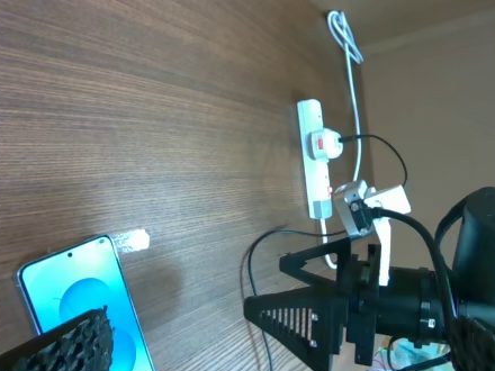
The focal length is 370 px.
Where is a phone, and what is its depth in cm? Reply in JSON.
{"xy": [72, 282], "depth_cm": 26.0}
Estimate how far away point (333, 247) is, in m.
0.359
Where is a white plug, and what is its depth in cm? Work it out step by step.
Position in the image: (327, 147)
Edges: (326, 128), (326, 162)
Size in the image = 162 - 128 = 34 px
Physical size: about 5.5 cm
Depth = focal length * physical size / size in the image = 370 * 5.5 / 34 = 59.9 cm
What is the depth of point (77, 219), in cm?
27.5
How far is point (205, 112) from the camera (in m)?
0.415
